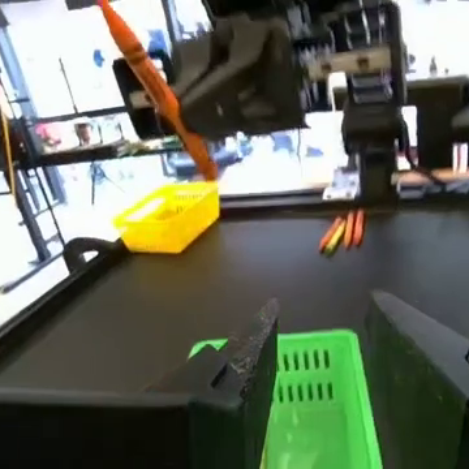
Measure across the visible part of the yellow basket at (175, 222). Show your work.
Actual span ≈ 16.1 cm
Edge pixels: (128, 247), (216, 189)
Apparent span = √((216 - 128)² + (247 - 189)²) = 105 px
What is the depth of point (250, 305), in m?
0.441
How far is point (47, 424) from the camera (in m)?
0.035
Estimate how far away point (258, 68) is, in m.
0.212
